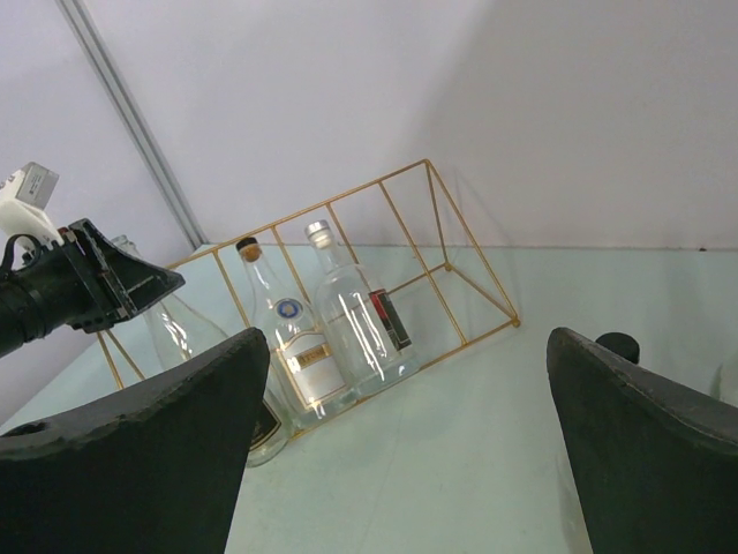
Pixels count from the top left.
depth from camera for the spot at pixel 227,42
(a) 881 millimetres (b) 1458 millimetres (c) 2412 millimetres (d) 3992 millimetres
a

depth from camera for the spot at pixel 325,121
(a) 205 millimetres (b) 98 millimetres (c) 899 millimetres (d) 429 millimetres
c

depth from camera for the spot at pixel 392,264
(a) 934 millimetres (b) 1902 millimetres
a

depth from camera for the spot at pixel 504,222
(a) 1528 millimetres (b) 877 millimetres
b

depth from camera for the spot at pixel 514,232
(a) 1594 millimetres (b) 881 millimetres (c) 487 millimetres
b

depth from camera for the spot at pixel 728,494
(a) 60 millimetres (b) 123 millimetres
a

